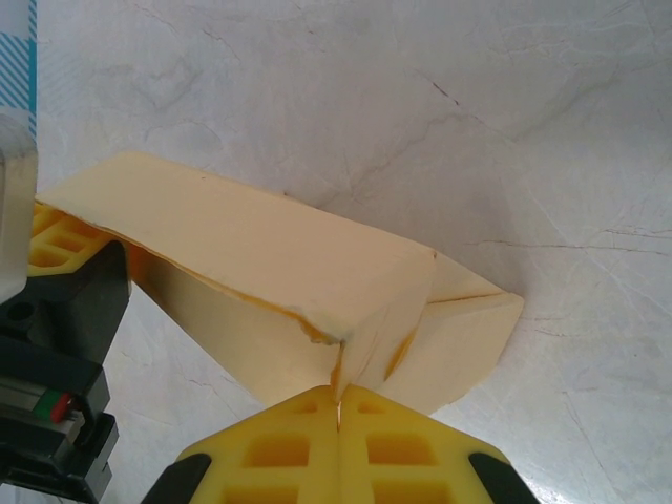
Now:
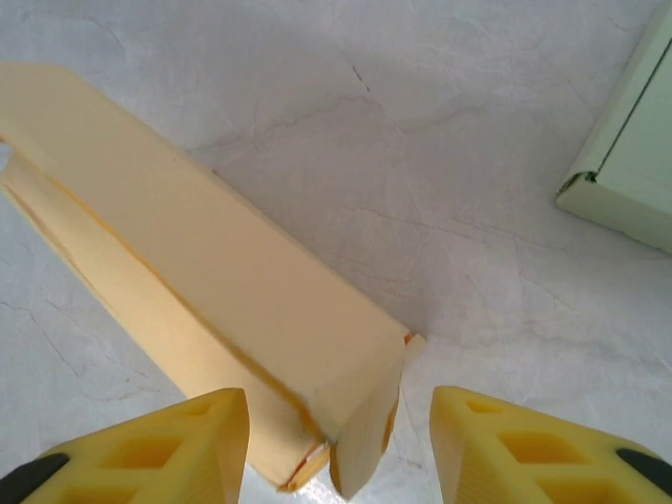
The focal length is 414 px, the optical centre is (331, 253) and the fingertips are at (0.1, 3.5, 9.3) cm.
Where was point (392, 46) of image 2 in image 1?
[472, 44]
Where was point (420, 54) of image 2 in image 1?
[510, 40]
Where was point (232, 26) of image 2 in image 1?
[302, 83]
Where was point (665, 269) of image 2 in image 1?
out of view
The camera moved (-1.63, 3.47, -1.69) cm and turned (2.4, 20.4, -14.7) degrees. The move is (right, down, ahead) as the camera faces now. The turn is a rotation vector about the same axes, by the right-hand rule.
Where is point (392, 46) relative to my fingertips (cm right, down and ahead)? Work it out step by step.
Same point in image 1: (472, 44)
Lens distortion: small
With the camera's turn undone = (472, 44) rotated by (-2.4, -20.4, 14.7) degrees = (361, 100)
Shift in y = 100 - 46 = 54 px
Pixels from centre = 100 - 253 = -153 px
Depth = (focal length * move down - pixels from centre * move ahead) / shift = (414 * 3.47 - (-153) * (-1.69)) / 54 = (1436.58 - 258.57) / 54 = 1178.01 / 54 = 21.8 cm
Right of the camera = (x - centre x) * depth / focal length = (392 - 331) * 21.8 / 414 = 3.2 cm
Down from the camera = (y - centre y) * depth / focal length = (46 - 253) * 21.8 / 414 = -10.9 cm
Offset = (right, down, depth) - fingertips = (3.2, -10.9, 21.8) - (0.1, 3.5, 9.3) = (3.1, -14.4, 12.5) cm
Between the fingers? no
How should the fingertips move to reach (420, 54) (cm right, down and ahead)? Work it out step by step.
Same point in image 1: (510, 40)
Lens distortion: small
With the camera's turn undone = (510, 40) rotated by (-2.4, -20.4, 14.7) degrees = (392, 109)
Shift in y = 109 - 54 = 55 px
Pixels from centre = 109 - 253 = -144 px
Depth = (focal length * move down - pixels from centre * move ahead) / shift = (414 * 3.47 - (-144) * (-1.69)) / 55 = (1436.58 - 243.36) / 55 = 1193.22 / 55 = 21.7 cm
Right of the camera ≈ 4.8 cm
Down from the camera ≈ -10.6 cm
Offset = (right, down, depth) - fingertips = (4.8, -10.6, 21.7) - (0.1, 3.5, 9.3) = (4.7, -14.1, 12.4) cm
Between the fingers? no
